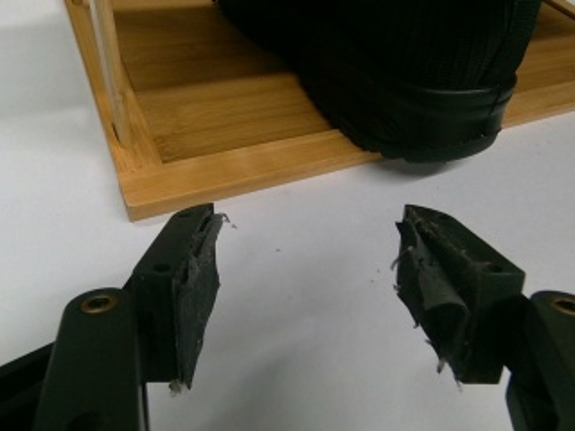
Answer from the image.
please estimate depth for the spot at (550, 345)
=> 60 mm
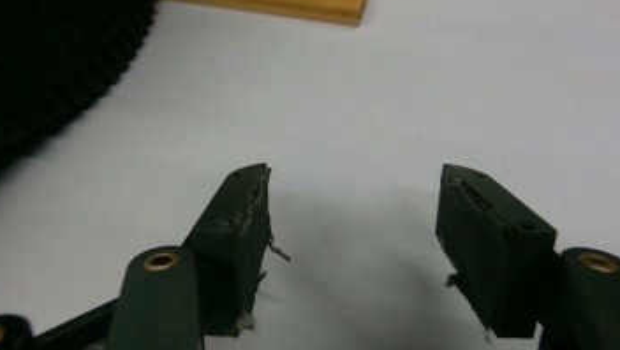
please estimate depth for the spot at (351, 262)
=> 121 mm
